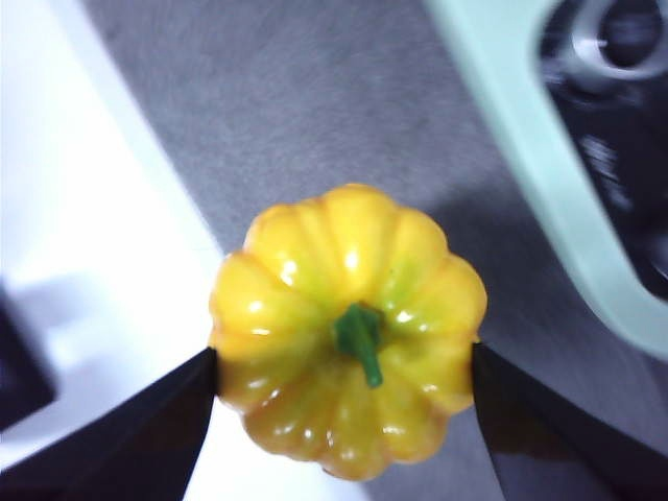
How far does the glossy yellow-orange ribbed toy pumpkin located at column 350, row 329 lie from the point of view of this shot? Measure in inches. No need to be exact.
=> about 4 inches
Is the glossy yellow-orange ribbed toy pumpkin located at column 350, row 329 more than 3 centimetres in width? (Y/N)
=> Y
